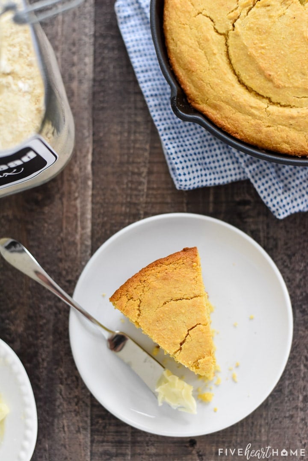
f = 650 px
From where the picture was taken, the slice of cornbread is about 561 millimeters away.
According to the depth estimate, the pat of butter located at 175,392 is 579 millimeters from the camera.
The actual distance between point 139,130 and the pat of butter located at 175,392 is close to 245 millimeters.
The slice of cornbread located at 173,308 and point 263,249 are 108 millimeters apart.
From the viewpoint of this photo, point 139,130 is 616 millimeters away.
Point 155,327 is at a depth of 564 millimeters.
